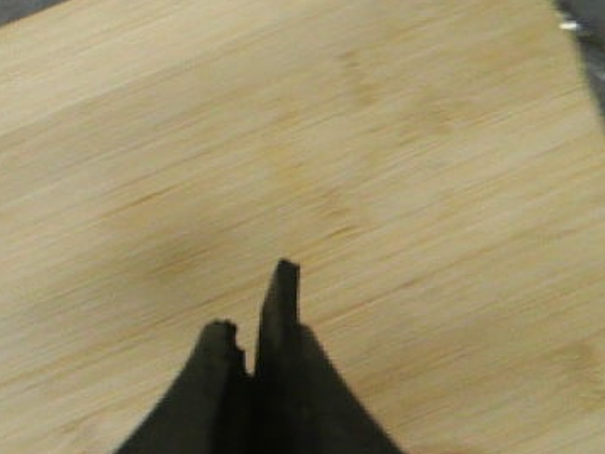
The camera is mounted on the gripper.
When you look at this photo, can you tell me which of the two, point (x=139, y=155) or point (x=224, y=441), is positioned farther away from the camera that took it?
Point (x=139, y=155), by depth.

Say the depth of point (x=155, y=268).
About 26 centimeters from the camera.

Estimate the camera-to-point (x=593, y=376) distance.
I'd estimate 26 centimeters.

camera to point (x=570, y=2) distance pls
Point (x=570, y=2) sits about 29 centimeters away.

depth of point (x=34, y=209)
Its depth is about 27 centimeters.

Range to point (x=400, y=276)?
That's 27 centimeters.

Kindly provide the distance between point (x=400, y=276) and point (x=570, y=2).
My estimate is 12 centimeters.

